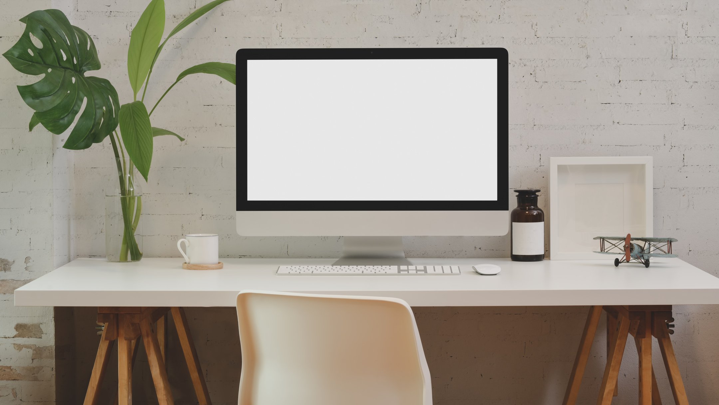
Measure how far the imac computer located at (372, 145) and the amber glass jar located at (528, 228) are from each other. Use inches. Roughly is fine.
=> 18
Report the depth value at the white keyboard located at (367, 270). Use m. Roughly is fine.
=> 1.45
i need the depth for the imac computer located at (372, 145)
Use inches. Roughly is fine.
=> 60
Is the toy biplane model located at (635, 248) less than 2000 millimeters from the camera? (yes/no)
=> Yes
